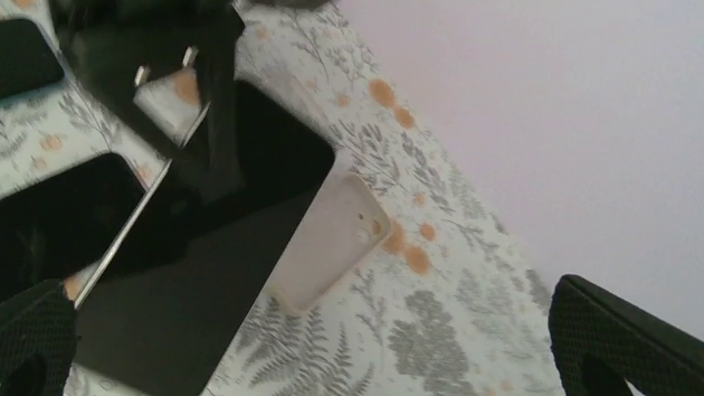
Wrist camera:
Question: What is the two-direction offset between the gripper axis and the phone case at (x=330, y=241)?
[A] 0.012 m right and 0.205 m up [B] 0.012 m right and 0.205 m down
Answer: B

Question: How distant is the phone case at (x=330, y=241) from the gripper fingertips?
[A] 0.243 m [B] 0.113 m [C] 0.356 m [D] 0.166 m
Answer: C

